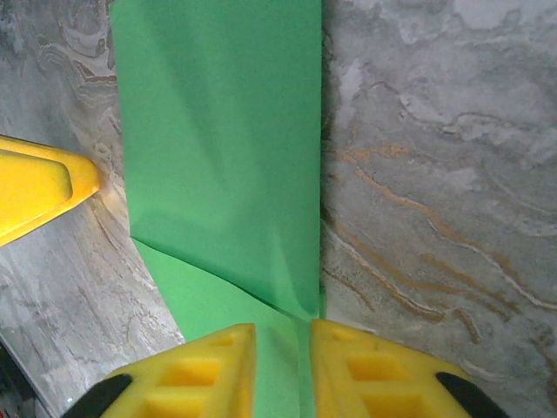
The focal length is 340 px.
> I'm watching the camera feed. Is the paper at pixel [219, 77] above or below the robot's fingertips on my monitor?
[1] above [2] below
[1]
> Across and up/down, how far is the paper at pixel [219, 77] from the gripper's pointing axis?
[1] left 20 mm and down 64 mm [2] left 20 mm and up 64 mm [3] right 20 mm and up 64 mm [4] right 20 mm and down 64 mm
[2]
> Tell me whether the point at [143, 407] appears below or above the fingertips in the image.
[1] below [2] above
[1]
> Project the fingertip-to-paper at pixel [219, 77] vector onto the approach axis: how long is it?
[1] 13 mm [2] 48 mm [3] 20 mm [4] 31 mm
[2]
